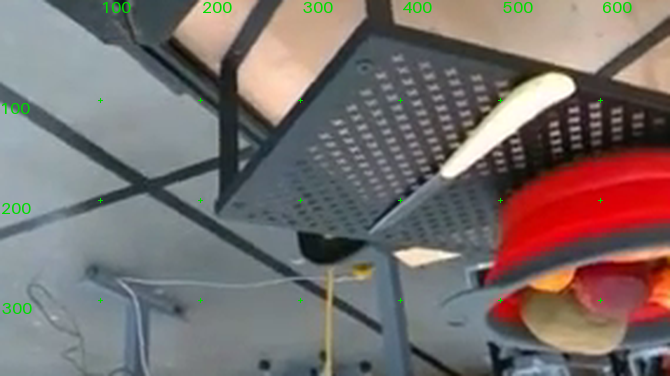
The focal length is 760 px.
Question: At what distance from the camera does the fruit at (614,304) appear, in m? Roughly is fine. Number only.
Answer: 0.5

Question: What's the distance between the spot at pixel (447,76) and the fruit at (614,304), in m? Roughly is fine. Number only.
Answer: 0.2

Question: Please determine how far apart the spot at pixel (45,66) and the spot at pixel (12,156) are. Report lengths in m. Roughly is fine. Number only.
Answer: 0.5

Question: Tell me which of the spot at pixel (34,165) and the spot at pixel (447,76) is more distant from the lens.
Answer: spot at pixel (34,165)

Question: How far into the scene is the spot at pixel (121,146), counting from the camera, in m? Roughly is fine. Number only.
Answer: 2.3

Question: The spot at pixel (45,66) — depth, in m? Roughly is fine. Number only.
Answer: 1.9

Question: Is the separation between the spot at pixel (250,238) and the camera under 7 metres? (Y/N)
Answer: Y.

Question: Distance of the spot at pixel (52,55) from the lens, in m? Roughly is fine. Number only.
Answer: 1.9

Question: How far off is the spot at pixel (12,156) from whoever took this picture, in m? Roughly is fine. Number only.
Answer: 2.3

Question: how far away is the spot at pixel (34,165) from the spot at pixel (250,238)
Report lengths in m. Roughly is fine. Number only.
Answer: 0.9

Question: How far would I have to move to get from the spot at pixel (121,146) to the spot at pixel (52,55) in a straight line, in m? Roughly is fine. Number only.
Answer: 0.5

